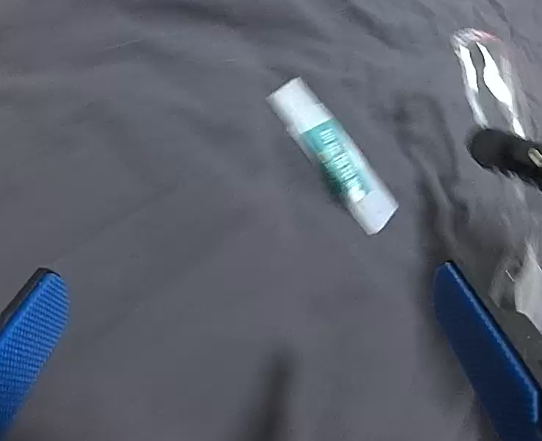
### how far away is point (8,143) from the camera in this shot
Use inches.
~4.7 inches

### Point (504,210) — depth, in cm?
~28.3 centimeters

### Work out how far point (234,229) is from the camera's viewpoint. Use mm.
~163 millimeters

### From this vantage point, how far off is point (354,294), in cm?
~18.8 centimeters

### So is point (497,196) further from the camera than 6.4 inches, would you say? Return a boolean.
true

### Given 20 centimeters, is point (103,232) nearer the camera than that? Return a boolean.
true

